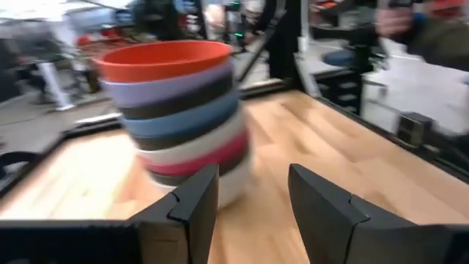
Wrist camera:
Give a pixel on a red bowl, and its distance along the optical axis in millimetres. Don't guess: give "None" if it isn't shown.
(168, 56), 331 mm

